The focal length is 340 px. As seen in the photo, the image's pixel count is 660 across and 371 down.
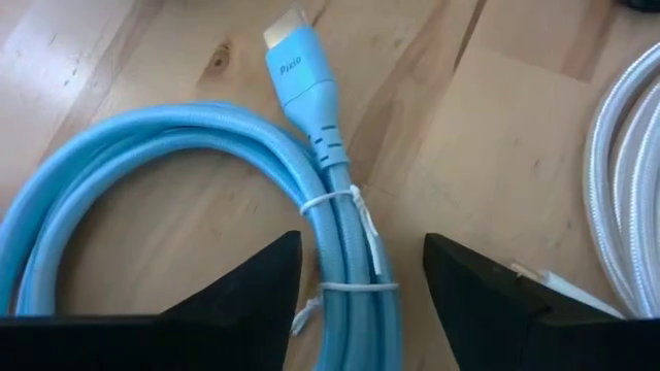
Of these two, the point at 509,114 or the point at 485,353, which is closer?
the point at 485,353

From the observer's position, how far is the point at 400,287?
0.10 metres

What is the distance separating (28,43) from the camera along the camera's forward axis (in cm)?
13.1

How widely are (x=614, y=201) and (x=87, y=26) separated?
0.19 meters

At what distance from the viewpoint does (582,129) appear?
4.04 inches

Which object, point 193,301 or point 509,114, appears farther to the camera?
point 509,114

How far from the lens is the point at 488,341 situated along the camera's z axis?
0.07 meters

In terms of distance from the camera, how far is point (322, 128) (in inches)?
3.75

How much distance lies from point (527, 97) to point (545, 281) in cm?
5.7

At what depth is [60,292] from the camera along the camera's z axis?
0.11 m

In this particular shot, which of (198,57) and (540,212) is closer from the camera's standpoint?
(540,212)

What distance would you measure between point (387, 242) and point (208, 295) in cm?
5.7

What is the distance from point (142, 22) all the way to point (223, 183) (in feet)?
0.24

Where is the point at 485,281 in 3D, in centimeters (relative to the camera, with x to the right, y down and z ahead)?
(3.3, 2.0, 7.1)

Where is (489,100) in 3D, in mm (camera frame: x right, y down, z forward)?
(51, -29, 107)

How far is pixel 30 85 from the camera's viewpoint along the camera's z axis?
0.13 m

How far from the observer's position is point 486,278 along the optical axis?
73mm
